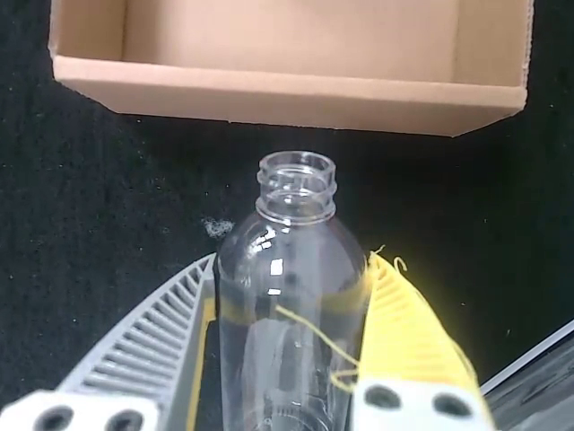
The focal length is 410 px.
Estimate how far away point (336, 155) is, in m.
0.195
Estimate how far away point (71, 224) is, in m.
0.191
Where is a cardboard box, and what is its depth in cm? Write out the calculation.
Location: (287, 94)
Edges: (53, 68), (527, 68)
Apparent span = 527 - 53 = 474 px
Real span ≈ 15.9 cm
Distance = focal length × real span / apparent span = 410 × 15.9 / 474 = 13.8 cm
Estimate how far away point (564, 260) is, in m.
0.190
